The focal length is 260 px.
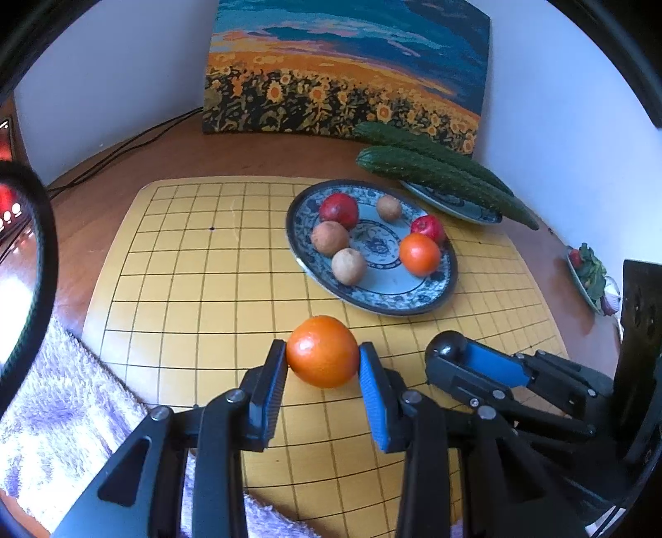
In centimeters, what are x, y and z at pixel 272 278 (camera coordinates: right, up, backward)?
(-3.2, 0.2, -17.1)

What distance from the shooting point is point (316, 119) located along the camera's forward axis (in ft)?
1.05

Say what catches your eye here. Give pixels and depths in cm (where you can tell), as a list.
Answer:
- yellow grid board (199, 290): 15.4 cm
- fluffy cloth (62, 414)

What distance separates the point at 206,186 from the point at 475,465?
0.892 feet

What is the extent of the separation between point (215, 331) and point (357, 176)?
23.5 cm

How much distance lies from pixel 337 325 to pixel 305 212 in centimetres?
12.0

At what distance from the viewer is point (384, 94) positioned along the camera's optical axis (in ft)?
1.02

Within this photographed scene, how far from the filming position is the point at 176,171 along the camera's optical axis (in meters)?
0.23

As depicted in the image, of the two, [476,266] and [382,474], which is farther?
[476,266]

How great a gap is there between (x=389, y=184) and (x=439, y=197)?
0.07 m

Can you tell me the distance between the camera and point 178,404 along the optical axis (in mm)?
110

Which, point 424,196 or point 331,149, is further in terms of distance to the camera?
point 331,149

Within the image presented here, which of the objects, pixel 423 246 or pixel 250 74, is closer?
pixel 423 246

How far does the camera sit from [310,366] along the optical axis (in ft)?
0.34

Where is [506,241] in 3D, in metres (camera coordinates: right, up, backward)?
(0.260, 0.057, -0.279)

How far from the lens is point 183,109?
0.30 metres

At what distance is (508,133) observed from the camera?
36.2cm

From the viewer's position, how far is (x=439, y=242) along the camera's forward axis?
0.19 metres
